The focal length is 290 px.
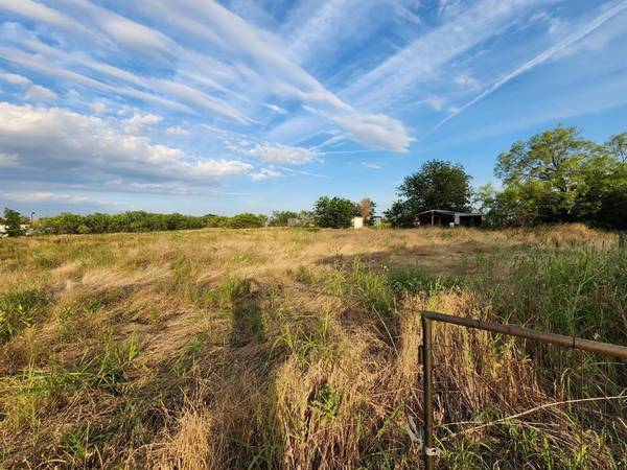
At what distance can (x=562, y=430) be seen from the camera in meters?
1.55

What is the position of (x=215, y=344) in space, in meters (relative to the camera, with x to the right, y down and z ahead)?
(-1.00, 1.12, 2.96)

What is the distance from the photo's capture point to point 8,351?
8.59 feet

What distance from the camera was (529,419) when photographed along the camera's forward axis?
1758 millimetres

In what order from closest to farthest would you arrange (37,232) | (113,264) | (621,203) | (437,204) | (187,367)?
1. (187,367)
2. (113,264)
3. (621,203)
4. (37,232)
5. (437,204)

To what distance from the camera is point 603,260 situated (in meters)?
2.92

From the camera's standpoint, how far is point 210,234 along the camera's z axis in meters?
22.6

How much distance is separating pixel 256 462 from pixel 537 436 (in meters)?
1.53

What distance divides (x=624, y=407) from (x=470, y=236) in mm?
15290

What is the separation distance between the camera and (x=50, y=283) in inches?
206

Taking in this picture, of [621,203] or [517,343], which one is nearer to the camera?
[517,343]

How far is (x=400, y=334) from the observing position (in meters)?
2.63

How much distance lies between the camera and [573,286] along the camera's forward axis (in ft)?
8.29

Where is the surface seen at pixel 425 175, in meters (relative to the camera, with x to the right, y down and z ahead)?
(15.77, -8.29, 40.62)

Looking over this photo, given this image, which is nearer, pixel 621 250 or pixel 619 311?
pixel 619 311

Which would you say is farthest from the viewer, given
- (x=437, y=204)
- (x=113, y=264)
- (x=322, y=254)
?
(x=437, y=204)

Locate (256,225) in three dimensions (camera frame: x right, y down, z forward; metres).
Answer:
(-9.51, -1.66, 48.34)

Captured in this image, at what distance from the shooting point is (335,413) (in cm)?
174

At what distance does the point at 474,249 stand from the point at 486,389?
9910mm

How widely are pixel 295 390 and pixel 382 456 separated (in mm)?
604

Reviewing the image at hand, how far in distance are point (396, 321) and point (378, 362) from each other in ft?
2.74

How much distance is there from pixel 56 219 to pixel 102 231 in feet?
14.0
